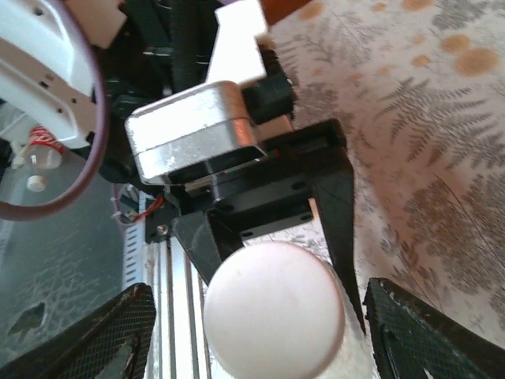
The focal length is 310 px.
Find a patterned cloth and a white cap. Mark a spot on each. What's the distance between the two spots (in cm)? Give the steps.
Patterned cloth: at (407, 71), depth ≈ 37.6 cm
White cap: at (274, 317), depth ≈ 8.1 cm
Gap across the image ≈ 26.0 cm
Depth gap = 37.6 - 8.1 = 29.5 cm
Straight-line distance = sqrt(gap across the image^2 + depth gap^2) = sqrt(26.0^2 + 29.5^2) = 39.3 cm
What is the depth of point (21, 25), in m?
0.202
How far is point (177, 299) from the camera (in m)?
0.375
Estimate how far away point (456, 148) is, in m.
0.306
